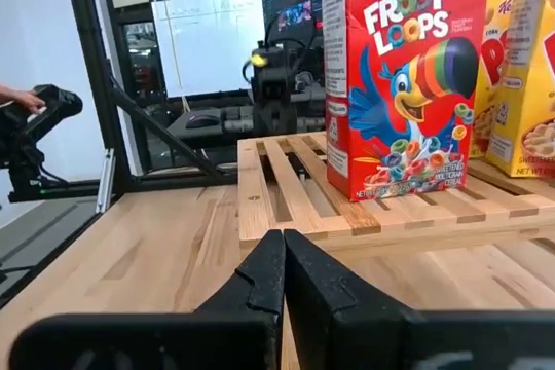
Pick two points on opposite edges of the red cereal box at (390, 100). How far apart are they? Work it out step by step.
Physical size ≈ 8.0 cm
Endpoints: (327, 100), (473, 100)
Apparent size = 473 - 327 = 146 px
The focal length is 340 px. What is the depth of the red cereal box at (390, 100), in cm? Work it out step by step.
Depth = focal length * physical size / apparent size = 340 * 8.0 / 146 = 18.6 cm
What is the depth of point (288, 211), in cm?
20.3
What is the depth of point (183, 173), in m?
0.838
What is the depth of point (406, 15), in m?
0.168
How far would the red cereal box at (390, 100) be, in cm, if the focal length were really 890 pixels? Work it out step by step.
Depth = focal length * physical size / apparent size = 890 * 8.0 / 146 = 48.8 cm
